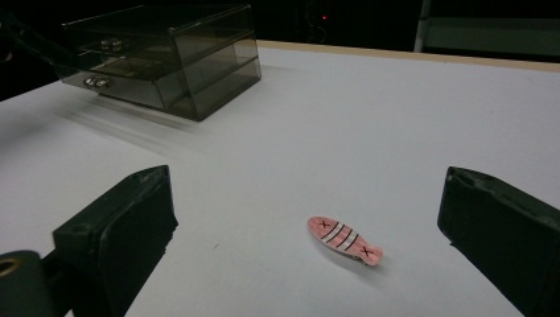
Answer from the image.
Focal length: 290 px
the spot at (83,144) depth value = 33.5cm
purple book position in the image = not found
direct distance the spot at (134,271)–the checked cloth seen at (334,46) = no checked cloth in view
